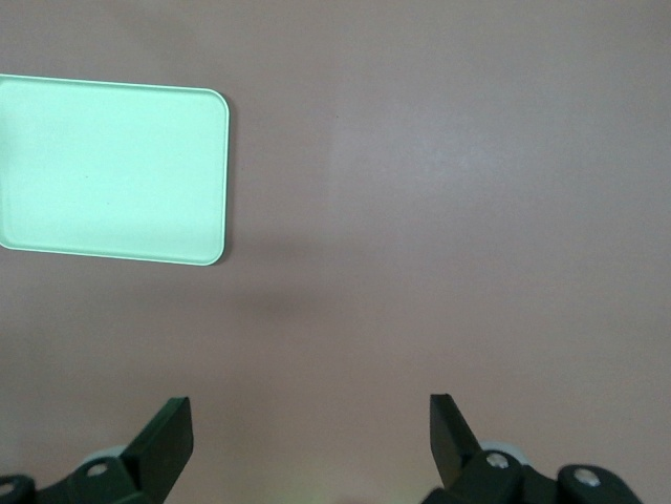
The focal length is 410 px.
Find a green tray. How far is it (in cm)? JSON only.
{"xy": [112, 168], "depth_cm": 62.8}
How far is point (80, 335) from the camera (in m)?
0.68
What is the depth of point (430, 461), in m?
0.69
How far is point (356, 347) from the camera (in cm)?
65.9
